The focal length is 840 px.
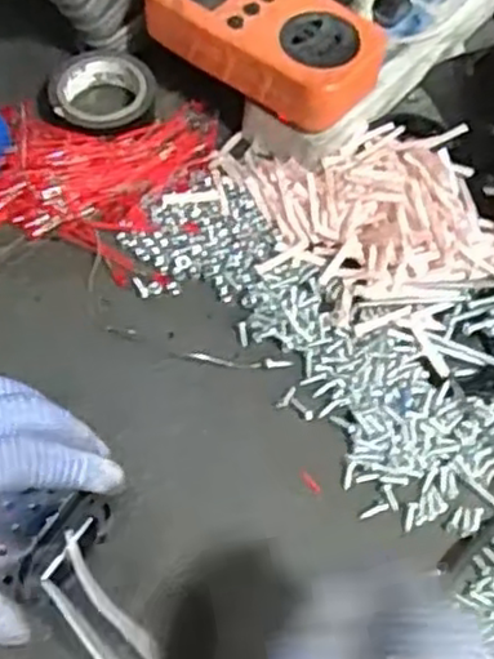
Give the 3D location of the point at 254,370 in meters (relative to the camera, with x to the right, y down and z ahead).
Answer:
(0.003, 0.022, 0.424)

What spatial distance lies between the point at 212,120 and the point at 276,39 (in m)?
0.067

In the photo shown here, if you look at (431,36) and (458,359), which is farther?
(431,36)

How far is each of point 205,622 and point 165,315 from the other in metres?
0.159

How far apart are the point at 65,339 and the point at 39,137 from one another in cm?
12.7

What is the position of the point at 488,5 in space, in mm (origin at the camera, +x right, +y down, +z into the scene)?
(150, -201, 550)

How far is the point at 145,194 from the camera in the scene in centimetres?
46.4

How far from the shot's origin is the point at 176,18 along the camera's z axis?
17.96 inches

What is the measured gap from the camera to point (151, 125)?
19.00 inches

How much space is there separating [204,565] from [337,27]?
0.936 feet

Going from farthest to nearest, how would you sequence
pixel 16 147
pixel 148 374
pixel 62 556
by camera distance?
pixel 16 147 > pixel 148 374 > pixel 62 556

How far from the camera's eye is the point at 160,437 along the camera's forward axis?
0.402 metres

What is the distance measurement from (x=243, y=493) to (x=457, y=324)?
5.69 inches

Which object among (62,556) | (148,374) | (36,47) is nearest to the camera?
(62,556)

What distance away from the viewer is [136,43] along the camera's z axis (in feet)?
1.690

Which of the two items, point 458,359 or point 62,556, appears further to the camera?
point 458,359

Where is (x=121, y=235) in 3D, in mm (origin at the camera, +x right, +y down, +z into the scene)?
(-68, -50, 451)

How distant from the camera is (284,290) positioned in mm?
447

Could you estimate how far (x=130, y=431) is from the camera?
0.401 metres

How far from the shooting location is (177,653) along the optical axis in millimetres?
352

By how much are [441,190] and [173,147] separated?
5.93 inches

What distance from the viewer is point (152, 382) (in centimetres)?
41.5

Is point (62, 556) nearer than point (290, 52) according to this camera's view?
Yes
